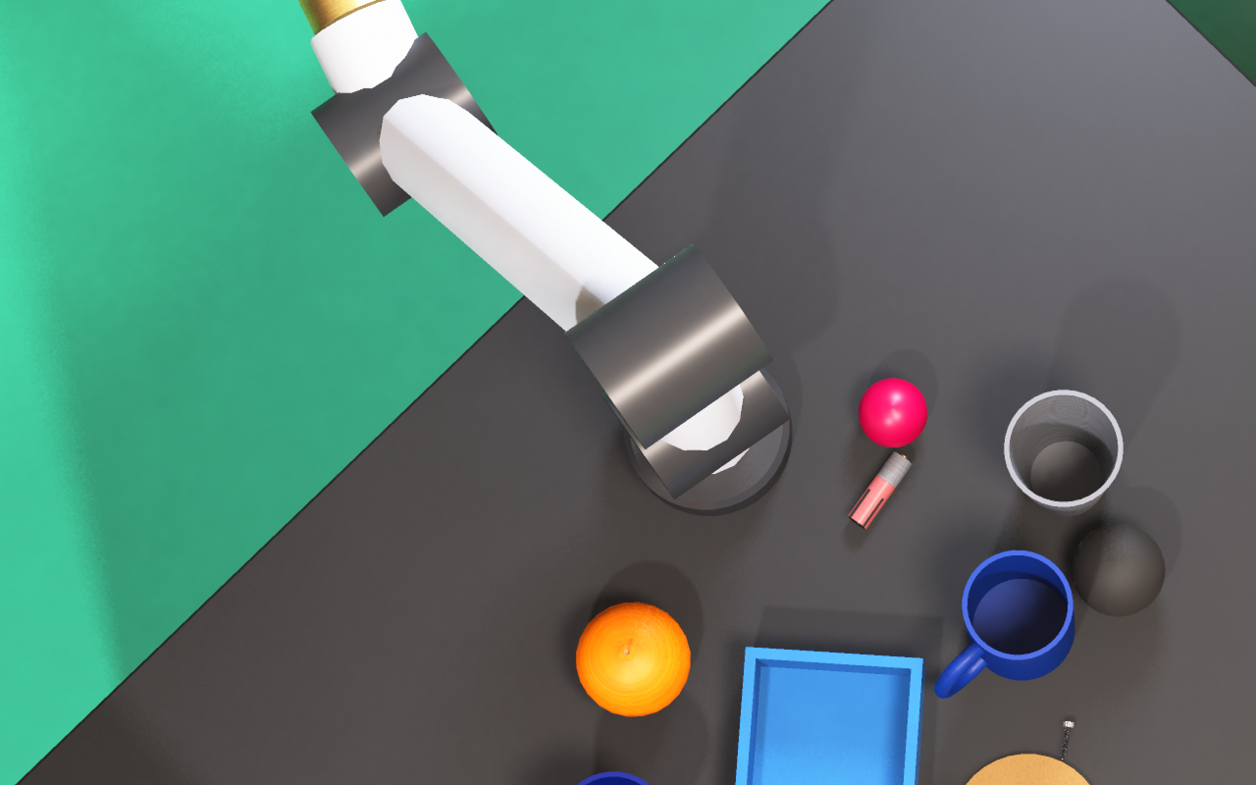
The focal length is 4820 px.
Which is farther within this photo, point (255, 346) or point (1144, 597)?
point (255, 346)

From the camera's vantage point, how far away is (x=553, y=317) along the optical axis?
2.691 m

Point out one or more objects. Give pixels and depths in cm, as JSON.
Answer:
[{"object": "ball", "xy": [1119, 570], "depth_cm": 291.0}, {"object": "mug", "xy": [1013, 621], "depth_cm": 296.4}]

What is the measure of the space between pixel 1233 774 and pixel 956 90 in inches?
18.18

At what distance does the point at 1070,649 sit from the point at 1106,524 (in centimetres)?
8.1

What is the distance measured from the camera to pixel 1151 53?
3.020 metres

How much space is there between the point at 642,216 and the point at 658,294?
1.476ft

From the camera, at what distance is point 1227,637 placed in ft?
9.688

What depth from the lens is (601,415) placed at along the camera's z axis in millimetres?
3017

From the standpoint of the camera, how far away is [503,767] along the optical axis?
298.5 cm

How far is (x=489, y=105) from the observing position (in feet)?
12.996

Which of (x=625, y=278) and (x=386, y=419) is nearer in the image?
(x=625, y=278)

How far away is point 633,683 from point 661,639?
0.032 metres

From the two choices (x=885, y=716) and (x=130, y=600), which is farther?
(x=130, y=600)

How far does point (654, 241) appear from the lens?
3.032 meters

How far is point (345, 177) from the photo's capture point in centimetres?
396.3

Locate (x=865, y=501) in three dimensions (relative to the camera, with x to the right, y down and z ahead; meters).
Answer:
(0.147, 0.068, 2.976)

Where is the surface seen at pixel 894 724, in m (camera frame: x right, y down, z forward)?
(0.164, 0.204, 2.962)
